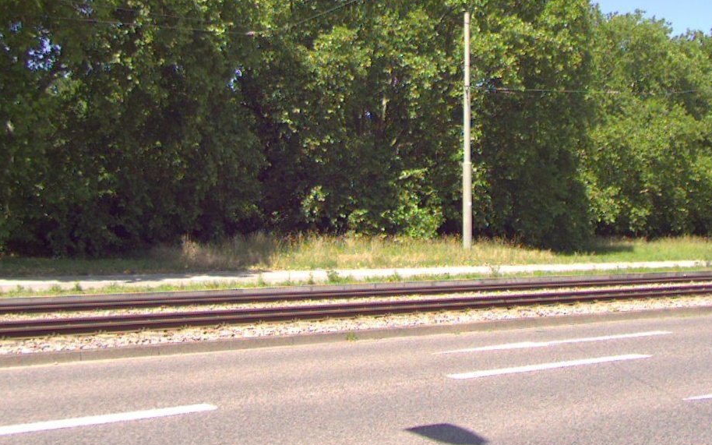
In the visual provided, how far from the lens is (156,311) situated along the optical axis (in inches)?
496

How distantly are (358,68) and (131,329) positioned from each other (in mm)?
25841

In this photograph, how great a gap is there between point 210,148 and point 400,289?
41.7 ft

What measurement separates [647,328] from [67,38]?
50.7 feet

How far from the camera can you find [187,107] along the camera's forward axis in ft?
85.6

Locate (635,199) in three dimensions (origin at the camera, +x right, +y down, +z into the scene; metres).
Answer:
(23.33, -1.91, 66.83)

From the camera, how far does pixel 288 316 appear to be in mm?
12401

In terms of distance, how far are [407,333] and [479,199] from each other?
97.8ft

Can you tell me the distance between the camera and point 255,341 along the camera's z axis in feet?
34.4

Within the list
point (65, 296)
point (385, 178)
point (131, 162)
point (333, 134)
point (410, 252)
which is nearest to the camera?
point (65, 296)

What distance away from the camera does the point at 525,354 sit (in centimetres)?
989

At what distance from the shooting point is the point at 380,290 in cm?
1758

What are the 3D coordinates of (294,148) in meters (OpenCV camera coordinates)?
(-3.18, -3.64, 39.14)

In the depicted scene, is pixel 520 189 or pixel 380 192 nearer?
pixel 380 192

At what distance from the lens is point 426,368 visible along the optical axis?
28.9 ft

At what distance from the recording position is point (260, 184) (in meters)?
41.2

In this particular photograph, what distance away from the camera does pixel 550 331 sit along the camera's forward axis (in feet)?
40.8

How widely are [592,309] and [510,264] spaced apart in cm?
1256

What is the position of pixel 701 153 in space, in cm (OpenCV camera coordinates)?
(2901, -564, 6768)

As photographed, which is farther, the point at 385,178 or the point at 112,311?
the point at 385,178

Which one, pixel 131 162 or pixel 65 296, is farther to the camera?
pixel 131 162

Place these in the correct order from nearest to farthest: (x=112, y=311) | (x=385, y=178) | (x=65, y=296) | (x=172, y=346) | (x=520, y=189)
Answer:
(x=172, y=346) < (x=112, y=311) < (x=65, y=296) < (x=385, y=178) < (x=520, y=189)

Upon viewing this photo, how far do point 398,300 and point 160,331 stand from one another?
20.8ft
